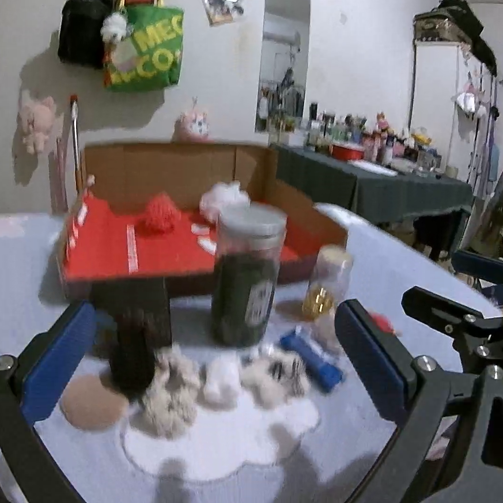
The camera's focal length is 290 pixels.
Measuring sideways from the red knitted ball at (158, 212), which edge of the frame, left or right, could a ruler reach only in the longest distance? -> Right
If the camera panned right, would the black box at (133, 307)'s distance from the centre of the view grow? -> Yes
